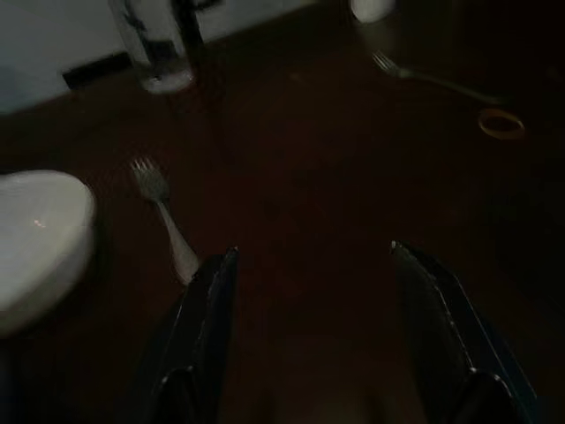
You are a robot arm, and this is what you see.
the point at 418,362 depth (from camera) ... 8.5 cm
depth at the point at 197,221 ... 28.7 cm
Euclidean the point at 498,378–the point at 321,230 ... 19.9 cm
distance camera to the point at 321,230 ... 26.1 cm
